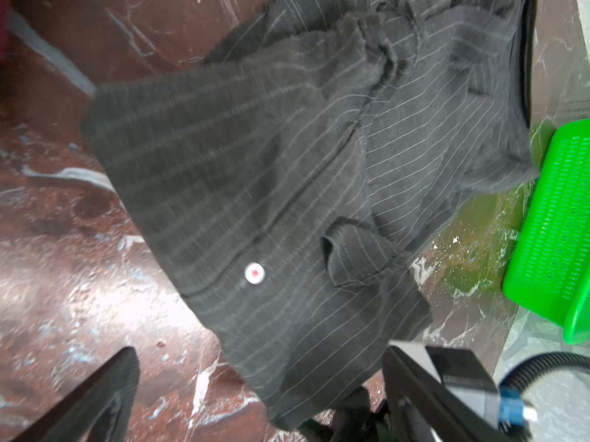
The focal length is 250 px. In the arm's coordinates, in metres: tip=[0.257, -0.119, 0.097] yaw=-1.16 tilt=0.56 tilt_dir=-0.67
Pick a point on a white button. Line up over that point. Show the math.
White button: pixel (253, 270)
Spot straight below the gripper: (192, 273)
Offset right in the image ≈ 0.032 m
Offset up in the image ≈ 0.005 m
Image right, in the arm's axes = (cos(yaw), sin(yaw)) = (cos(-1.16), sin(-1.16)) = (0.399, -0.917)
Image up, in the arm's axes = (-sin(yaw), cos(yaw)) = (0.917, 0.399)
Move = offset right × image right + offset up × image up = 0.032 × (0.399, -0.917) + 0.005 × (0.917, 0.399) = (0.017, -0.027) m
New position = tip + move = (0.257, -0.119) + (0.017, -0.027) = (0.274, -0.146) m
Length of the move = √(0.017² + (-0.027)²) = 0.032 m
Lined up before moving (within 0.02 m)? 0.032 ≥ 0.02, so no
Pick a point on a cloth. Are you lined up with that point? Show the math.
Cloth: pixel (346, 112)
Spot straight below the gripper: (192, 273)
Offset right in the image ≈ 0.109 m
Offset up in the image ≈ 0.102 m
Image right, in the arm's axes = (cos(yaw), sin(yaw)) = (cos(-1.16), sin(-1.16)) = (0.399, -0.917)
Image up, in the arm's axes = (-sin(yaw), cos(yaw)) = (0.917, 0.399)
Move = offset right × image right + offset up × image up = 0.109 × (0.399, -0.917) + 0.102 × (0.917, 0.399) = (0.137, -0.059) m
New position = tip + move = (0.257, -0.119) + (0.137, -0.059) = (0.394, -0.178) m
Length of the move = √(0.137² + (-0.059)²) = 0.149 m
Lined up (within 0.02 m)? 0.149 ≥ 0.02, so no
